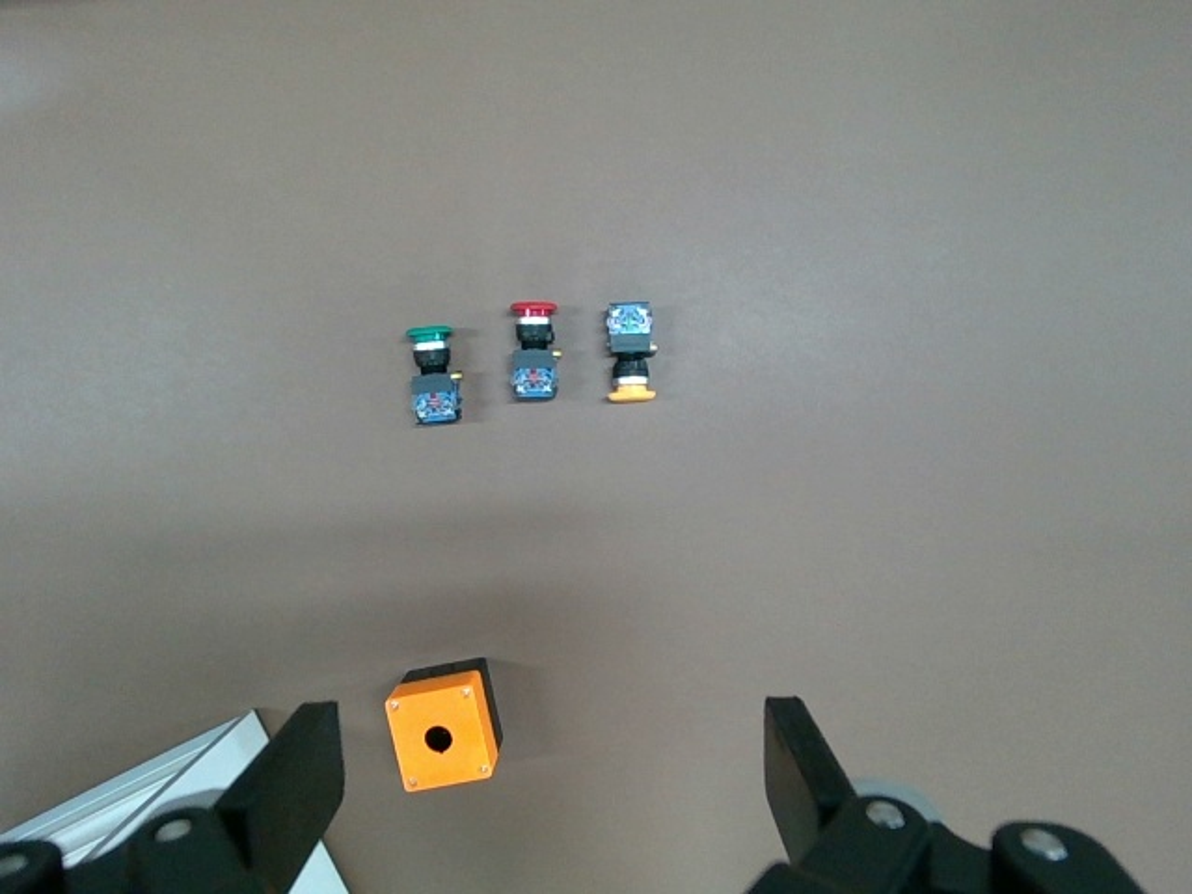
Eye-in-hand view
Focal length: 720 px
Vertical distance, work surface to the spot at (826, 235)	0 cm
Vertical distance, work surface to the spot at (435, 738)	6 cm
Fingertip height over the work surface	45 cm
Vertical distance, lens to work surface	61 cm
